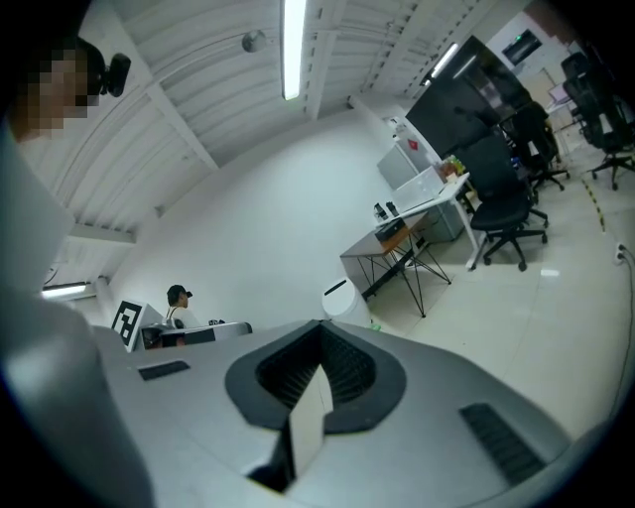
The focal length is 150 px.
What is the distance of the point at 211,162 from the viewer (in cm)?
155.6

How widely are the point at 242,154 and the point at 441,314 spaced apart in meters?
2.937

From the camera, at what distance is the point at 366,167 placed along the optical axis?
81.44 inches

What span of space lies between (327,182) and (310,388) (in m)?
2.378

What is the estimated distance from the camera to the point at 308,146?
1949mm

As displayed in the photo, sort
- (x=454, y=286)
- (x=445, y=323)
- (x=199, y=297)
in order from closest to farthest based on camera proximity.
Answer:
(x=445, y=323)
(x=454, y=286)
(x=199, y=297)

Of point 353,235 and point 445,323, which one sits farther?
point 353,235

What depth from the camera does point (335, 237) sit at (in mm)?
1930

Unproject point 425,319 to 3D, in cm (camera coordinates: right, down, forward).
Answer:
(89.2, 58.9, 104.4)

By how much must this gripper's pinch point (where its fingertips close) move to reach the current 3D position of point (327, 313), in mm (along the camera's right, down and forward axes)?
(91, 540, 1243)

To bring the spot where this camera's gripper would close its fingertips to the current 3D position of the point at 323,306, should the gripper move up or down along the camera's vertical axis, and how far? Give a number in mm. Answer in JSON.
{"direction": "down", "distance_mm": 531}

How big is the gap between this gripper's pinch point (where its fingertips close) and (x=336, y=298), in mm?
1458

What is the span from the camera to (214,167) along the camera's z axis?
1.662 meters

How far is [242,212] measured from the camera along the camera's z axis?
5.798ft

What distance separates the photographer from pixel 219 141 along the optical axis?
58.43 inches

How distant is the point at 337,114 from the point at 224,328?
3.153m

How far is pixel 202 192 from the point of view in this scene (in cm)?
169.6

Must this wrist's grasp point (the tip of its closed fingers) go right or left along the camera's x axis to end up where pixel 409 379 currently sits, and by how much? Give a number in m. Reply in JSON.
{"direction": "right", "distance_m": 0.044}

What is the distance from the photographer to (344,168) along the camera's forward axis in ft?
6.591

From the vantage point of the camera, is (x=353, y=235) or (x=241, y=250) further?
(x=353, y=235)

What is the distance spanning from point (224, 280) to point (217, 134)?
1.850 m

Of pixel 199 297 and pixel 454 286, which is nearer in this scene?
pixel 454 286

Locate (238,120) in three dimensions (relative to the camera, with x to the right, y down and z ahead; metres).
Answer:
(-1.012, -1.633, 1.406)

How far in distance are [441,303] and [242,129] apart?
2.986 meters

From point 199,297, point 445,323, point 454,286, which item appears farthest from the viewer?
point 199,297

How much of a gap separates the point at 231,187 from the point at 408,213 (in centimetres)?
216.1

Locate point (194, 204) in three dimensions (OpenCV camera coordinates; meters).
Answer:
(-1.699, -0.620, 1.671)
